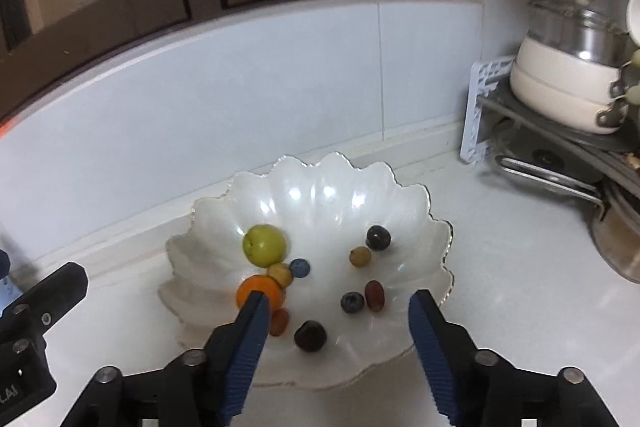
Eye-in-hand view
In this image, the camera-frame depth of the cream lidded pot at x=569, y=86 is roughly 26.2 cm.
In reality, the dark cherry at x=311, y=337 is 2.7 cm wide.
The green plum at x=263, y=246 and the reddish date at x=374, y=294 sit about 12.2 cm from each other.
